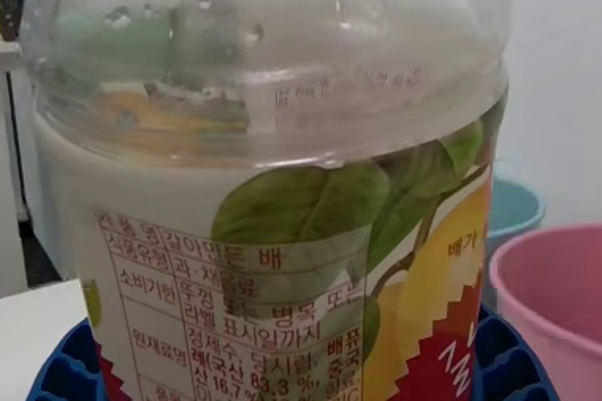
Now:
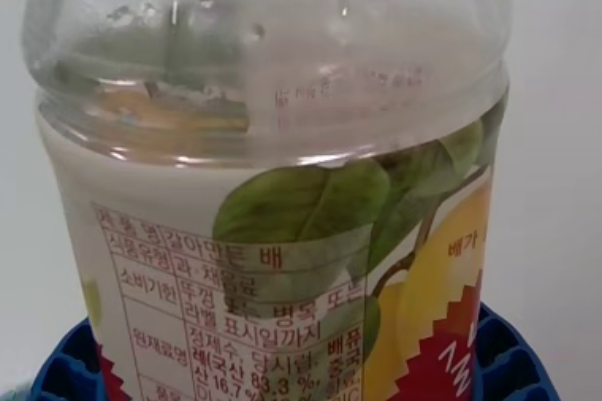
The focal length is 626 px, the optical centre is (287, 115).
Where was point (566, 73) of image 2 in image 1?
out of view
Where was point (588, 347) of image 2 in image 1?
out of view
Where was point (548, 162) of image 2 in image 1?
out of view
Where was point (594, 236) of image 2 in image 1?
out of view
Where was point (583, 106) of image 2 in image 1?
out of view
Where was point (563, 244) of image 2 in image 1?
out of view
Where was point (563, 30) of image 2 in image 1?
out of view
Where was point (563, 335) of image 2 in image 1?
out of view
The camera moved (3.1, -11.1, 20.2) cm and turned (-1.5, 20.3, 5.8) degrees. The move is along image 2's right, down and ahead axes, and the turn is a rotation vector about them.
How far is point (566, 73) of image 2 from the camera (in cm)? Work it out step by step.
Same point in image 1: out of view, so can't triangulate
Depth by eye ≈ 25.5 cm
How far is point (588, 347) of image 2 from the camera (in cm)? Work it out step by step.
Same point in image 1: out of view, so can't triangulate
Depth by eye ≈ 27.8 cm
